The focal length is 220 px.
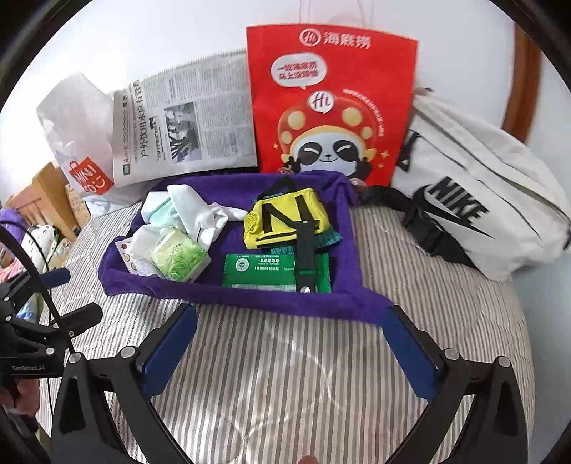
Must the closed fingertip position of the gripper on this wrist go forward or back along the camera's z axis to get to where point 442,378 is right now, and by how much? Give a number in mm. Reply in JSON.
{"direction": "back", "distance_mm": 76}

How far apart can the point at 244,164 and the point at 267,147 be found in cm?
4.9

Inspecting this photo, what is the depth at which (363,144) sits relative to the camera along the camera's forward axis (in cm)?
29.5

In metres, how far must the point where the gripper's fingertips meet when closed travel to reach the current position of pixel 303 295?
0.086

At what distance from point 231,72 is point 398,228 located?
0.347 meters

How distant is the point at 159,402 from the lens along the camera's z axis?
163 millimetres

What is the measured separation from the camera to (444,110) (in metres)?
0.211

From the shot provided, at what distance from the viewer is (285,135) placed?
0.306m

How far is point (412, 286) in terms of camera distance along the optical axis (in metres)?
0.250

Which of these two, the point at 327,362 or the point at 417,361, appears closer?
the point at 417,361

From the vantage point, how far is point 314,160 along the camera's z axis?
12.91 inches

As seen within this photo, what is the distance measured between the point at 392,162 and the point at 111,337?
49.8cm

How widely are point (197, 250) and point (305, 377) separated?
191 millimetres

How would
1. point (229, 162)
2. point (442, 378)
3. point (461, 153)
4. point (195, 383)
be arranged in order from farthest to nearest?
point (229, 162) → point (461, 153) → point (195, 383) → point (442, 378)

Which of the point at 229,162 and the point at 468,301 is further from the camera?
the point at 229,162

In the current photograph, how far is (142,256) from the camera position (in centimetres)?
24.6

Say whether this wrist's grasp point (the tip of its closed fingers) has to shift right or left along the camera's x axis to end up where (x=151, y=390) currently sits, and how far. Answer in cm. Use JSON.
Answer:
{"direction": "left", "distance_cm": 5.2}

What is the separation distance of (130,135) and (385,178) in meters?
0.461

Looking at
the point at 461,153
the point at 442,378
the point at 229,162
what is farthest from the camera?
the point at 229,162

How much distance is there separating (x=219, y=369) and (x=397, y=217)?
1.099ft

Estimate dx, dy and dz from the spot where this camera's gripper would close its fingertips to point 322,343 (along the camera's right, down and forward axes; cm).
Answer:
(3.3, 7.0, 8.4)

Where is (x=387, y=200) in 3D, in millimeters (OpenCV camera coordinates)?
(165, -73, 343)

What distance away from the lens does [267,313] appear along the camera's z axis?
239 mm

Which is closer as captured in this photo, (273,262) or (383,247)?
(273,262)

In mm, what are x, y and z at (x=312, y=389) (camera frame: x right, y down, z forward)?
(22, 146, 183)

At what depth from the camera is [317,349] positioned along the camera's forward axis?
0.210m

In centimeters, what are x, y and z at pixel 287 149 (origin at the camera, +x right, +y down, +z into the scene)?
(-0.3, -14.6, 32.2)
